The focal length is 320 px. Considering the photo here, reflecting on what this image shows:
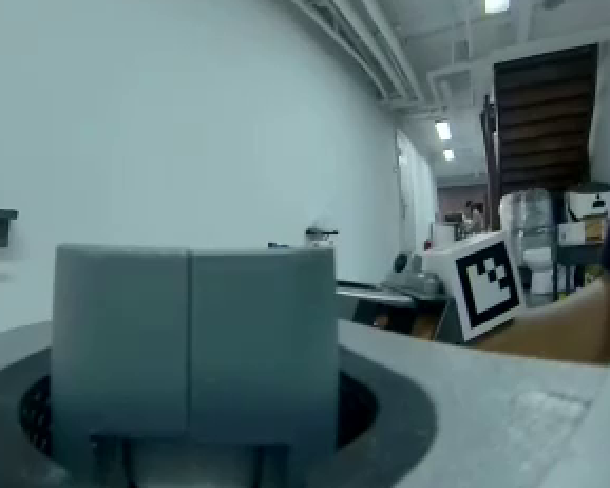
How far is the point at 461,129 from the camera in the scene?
4613 mm

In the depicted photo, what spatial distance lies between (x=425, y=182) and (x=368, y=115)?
253.4cm

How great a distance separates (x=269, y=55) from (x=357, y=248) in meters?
1.771

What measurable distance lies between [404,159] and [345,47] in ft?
8.249

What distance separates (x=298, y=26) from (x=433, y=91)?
7.084ft

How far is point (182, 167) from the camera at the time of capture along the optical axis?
3.541 feet

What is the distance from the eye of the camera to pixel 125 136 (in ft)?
2.784

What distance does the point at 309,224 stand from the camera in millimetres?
2018

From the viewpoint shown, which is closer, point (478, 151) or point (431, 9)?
point (431, 9)

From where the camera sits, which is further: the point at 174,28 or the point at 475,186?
the point at 475,186

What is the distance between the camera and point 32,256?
0.639 metres

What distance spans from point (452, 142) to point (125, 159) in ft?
16.861

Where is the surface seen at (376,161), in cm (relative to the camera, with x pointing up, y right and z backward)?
(84.4, 79.1, -345.9)

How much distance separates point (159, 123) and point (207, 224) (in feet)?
1.459

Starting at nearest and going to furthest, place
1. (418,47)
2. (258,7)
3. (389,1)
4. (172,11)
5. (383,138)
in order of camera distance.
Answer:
(172,11) → (258,7) → (389,1) → (418,47) → (383,138)

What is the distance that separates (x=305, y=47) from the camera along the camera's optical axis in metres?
1.990

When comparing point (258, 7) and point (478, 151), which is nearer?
point (258, 7)

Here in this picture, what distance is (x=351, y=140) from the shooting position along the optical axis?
8.981 feet

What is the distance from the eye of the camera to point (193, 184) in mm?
1135

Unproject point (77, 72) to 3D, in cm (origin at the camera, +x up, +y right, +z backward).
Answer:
(47.6, -64.1, -66.4)

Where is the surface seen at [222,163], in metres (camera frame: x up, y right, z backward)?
(0.330, -0.335, -1.279)

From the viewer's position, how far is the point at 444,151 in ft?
16.555

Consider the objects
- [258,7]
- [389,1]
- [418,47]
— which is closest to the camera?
[258,7]
